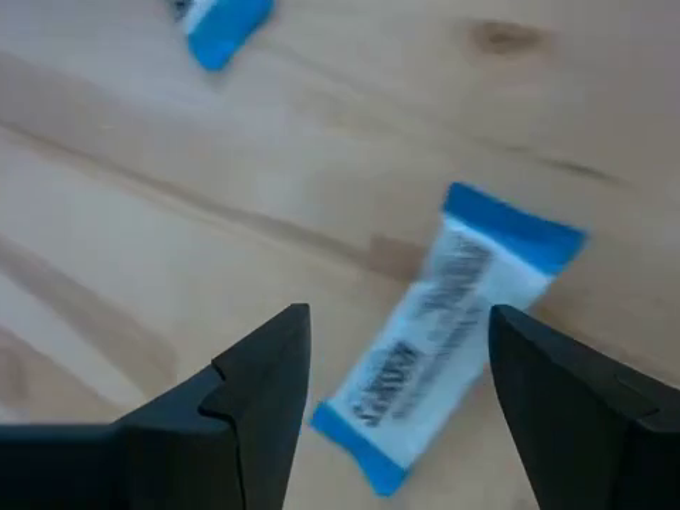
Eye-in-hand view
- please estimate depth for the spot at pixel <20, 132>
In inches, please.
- Close to 9.0in.
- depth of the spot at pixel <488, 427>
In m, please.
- Roughly 0.131m.
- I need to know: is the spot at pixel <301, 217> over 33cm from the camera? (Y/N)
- N
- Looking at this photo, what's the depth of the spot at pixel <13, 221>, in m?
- It's 0.238m away.
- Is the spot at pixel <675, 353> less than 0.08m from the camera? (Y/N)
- N
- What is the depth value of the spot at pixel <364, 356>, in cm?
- Roughly 13.8cm from the viewpoint.
